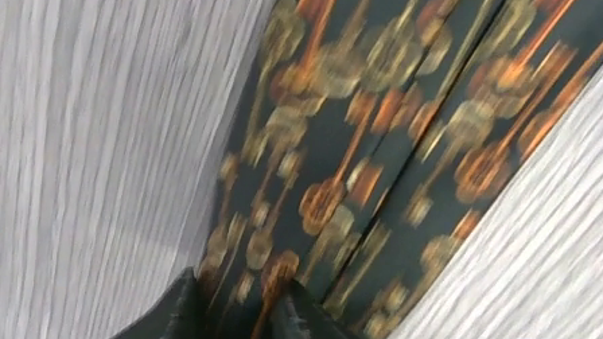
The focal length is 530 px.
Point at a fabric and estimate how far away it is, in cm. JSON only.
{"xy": [443, 19], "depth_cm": 10.2}
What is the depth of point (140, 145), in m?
0.142
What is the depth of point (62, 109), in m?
0.141
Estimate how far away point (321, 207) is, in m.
0.122
